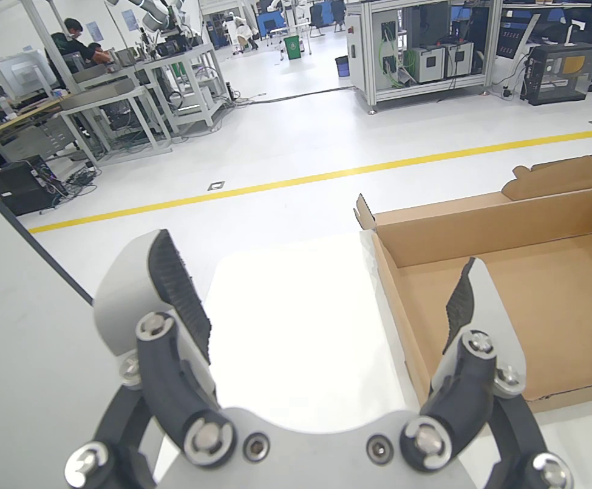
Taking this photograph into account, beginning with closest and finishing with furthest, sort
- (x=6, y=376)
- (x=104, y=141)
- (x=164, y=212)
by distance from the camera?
(x=6, y=376) < (x=164, y=212) < (x=104, y=141)

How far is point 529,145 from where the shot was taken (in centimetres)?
186.2

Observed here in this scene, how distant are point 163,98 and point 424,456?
4.000 meters

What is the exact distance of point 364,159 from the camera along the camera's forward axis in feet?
7.168

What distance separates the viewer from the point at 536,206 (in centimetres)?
35.1

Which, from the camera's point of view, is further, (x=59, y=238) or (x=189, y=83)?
(x=189, y=83)

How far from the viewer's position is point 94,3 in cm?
405.3

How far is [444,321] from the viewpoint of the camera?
0.317 meters

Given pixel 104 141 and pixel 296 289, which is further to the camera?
pixel 104 141

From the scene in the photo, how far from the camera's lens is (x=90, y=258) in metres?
1.996

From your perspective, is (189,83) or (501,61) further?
(189,83)

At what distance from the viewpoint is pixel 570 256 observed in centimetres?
34.0

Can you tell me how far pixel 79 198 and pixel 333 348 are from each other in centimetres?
328.3

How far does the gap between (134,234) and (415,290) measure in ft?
7.049

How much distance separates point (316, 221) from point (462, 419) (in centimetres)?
167.8

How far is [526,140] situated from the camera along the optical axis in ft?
6.320

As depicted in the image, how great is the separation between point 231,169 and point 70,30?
3.199 metres

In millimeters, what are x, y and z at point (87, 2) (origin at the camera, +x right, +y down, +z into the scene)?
(-2987, -3444, 4025)

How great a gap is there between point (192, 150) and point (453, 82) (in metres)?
2.750

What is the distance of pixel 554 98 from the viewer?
2.323 metres

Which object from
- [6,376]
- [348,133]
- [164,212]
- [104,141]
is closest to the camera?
[6,376]

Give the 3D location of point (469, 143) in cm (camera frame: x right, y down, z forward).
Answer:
(128.9, -75.1, 204.7)

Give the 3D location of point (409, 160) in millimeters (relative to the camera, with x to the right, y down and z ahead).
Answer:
(816, -603, 2031)
